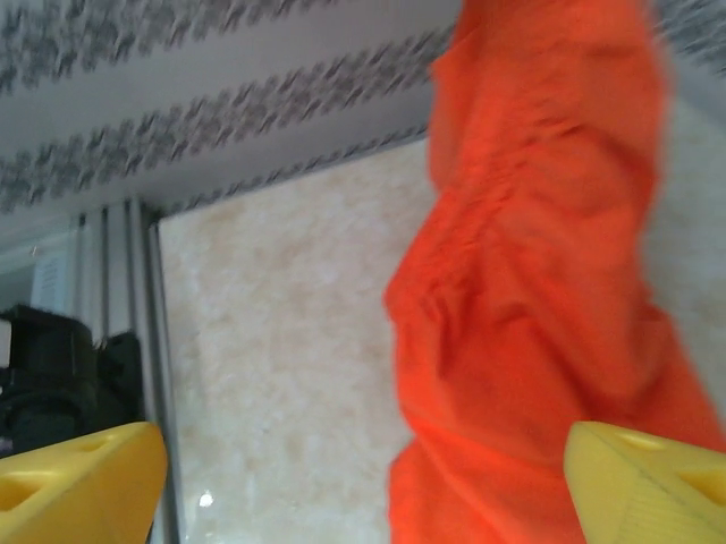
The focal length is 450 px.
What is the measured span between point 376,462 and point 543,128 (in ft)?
0.917

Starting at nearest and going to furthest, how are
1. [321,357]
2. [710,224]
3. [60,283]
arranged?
[321,357]
[710,224]
[60,283]

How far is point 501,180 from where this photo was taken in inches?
11.39

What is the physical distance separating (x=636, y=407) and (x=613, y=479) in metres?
0.320

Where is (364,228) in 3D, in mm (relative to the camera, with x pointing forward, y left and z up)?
(518, -2, 56)

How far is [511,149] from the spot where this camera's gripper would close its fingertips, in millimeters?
233

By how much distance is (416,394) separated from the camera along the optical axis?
0.342m

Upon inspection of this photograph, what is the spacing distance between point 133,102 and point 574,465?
0.563 metres

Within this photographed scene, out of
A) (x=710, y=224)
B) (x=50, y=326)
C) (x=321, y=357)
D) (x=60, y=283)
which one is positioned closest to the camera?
(x=50, y=326)

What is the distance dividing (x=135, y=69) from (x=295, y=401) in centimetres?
39.2

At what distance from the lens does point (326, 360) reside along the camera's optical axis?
42.4 centimetres

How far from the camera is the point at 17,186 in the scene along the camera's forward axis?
525mm

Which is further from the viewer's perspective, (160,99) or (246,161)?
(246,161)

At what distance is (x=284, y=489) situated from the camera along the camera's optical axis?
14.20 inches

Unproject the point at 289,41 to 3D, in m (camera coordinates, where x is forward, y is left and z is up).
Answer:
(0.512, 0.085, 0.272)

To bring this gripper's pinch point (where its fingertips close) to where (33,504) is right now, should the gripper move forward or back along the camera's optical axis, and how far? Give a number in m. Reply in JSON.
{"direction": "back", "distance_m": 0.032}

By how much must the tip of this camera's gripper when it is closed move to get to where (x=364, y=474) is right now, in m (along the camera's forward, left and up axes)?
(0.268, -0.001, -0.125)

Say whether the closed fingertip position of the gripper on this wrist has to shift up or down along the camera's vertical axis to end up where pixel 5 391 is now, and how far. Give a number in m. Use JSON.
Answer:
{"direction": "down", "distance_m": 0.034}

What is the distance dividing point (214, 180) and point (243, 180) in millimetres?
39

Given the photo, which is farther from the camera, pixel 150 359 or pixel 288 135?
pixel 288 135

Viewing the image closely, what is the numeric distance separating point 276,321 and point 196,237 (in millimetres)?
166

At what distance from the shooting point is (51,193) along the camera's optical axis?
0.545m

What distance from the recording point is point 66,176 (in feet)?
1.759

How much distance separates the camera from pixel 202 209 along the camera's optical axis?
564 mm

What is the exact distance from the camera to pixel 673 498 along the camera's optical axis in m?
0.063

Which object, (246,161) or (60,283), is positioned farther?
(246,161)

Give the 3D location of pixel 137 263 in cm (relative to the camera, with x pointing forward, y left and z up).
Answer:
(52.4, 26.6, 1.6)
